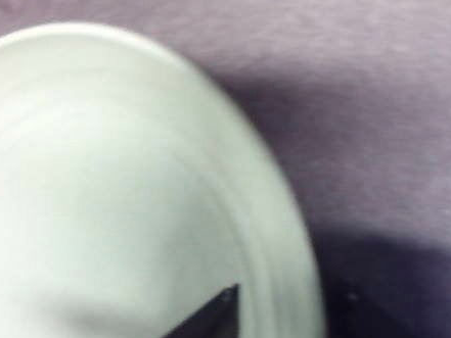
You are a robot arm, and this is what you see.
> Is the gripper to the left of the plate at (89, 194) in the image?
Nope
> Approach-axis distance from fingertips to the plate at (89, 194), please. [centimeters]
Estimated 3.7 cm.
